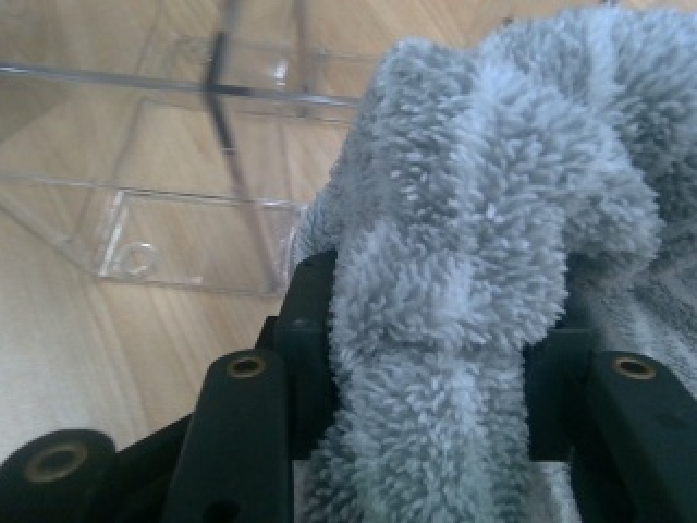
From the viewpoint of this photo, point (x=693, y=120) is 0.069 m away.
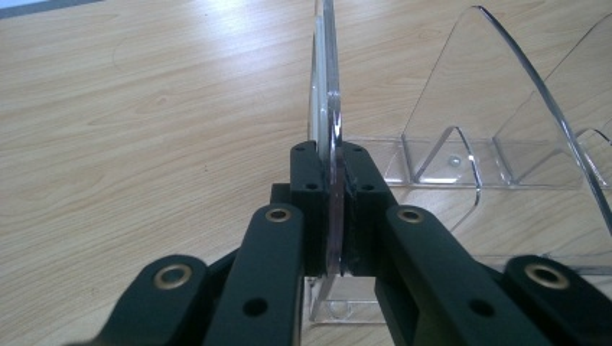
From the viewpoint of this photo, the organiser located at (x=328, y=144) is 0.096 m away.
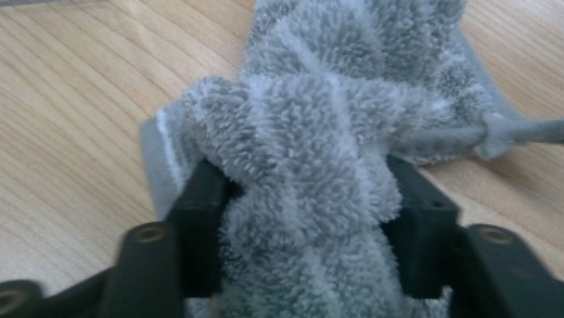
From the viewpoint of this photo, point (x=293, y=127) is 0.077 m away.
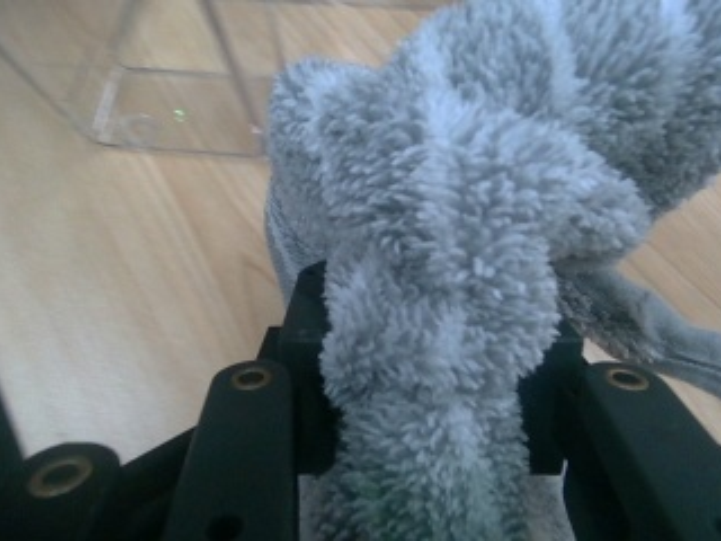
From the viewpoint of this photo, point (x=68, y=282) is 0.190 m away.
